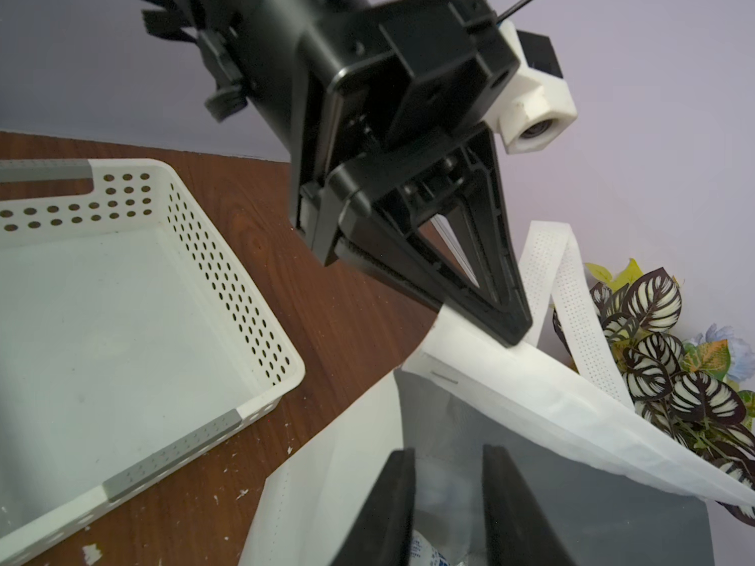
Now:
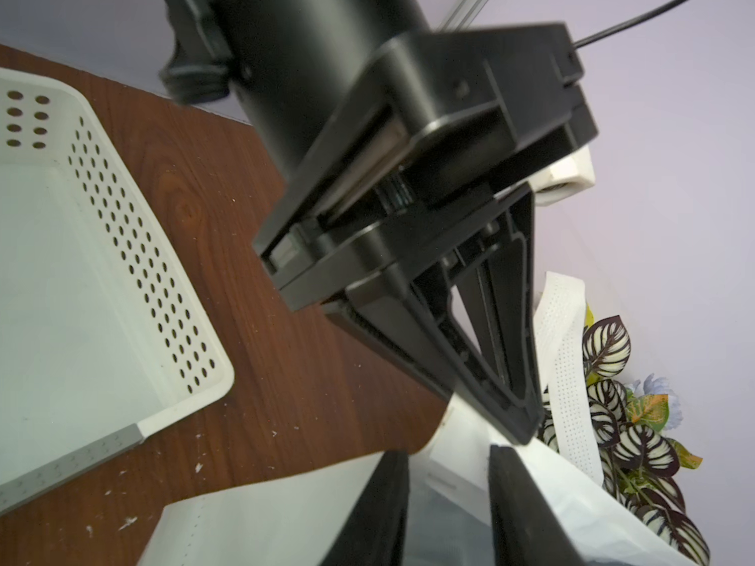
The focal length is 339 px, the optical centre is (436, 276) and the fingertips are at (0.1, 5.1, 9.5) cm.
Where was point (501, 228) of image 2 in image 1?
[459, 161]
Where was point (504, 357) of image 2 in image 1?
[491, 277]
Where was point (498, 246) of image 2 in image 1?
[464, 180]
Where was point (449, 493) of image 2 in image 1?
[453, 389]
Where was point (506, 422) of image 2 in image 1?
[491, 324]
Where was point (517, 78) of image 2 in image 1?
[417, 32]
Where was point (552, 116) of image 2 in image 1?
[456, 54]
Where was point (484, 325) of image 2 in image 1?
[474, 254]
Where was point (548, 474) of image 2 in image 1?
[541, 373]
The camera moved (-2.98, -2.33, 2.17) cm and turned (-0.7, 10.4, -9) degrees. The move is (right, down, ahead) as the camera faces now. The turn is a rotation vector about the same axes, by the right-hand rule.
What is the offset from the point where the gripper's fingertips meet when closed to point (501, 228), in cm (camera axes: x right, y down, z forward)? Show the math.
In image 1: (459, 161)
Lens distortion: small
Without the rotation = (459, 161) rotated by (0.7, -10.4, 9) degrees = (416, 157)
Shift in x = 416 - 501 = -85 px
Pixels from centre = 416 - 436 = -20 px
Depth = (focal length * move right - pixels from centre * move ahead) / shift = (339 * (-2.98) - (-20) * 2.17) / (-85) = (-1010.22 - (-43.4)) / (-85) = -966.82 / (-85) = 11.4 cm
Right of the camera = (x - centre x) * depth / focal length = (501 - 436) * 11.4 / 339 = 2.2 cm
Down from the camera = (y - centre y) * depth / focal length = (228 - 276) * 11.4 / 339 = -1.6 cm
From the fingertips = (right, down, depth) - fingertips = (2.2, -1.6, 11.4) - (0.1, 5.1, 9.5) = (2.1, -6.7, 1.9) cm
If I closed now, would that point be between the fingertips? no
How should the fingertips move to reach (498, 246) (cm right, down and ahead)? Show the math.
In image 1: (464, 180)
Lens distortion: small
Without the rotation = (464, 180) rotated by (0.7, -10.4, 9) degrees = (418, 177)
Shift in x = 418 - 498 = -80 px
Pixels from centre = 418 - 436 = -18 px
Depth = (focal length * move right - pixels from centre * move ahead) / shift = (339 * (-2.98) - (-18) * 2.17) / (-80) = (-1010.22 - (-39.06)) / (-80) = -971.16 / (-80) = 12.1 cm
Right of the camera = (x - centre x) * depth / focal length = (498 - 436) * 12.1 / 339 = 2.2 cm
Down from the camera = (y - centre y) * depth / focal length = (246 - 276) * 12.1 / 339 = -1.1 cm
From the fingertips = (right, down, depth) - fingertips = (2.2, -1.1, 12.1) - (0.1, 5.1, 9.5) = (2.1, -6.2, 2.6) cm
If I closed now, would that point be between the fingertips? no
